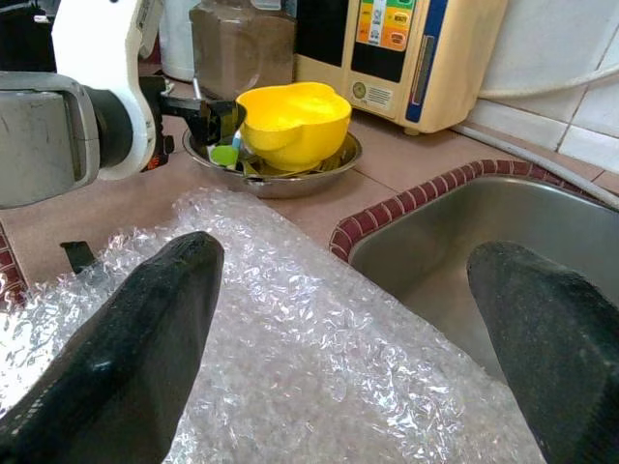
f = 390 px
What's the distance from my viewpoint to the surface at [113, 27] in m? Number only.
0.208
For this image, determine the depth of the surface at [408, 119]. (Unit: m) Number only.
0.432
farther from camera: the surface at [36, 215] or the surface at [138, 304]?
surface at [36, 215]
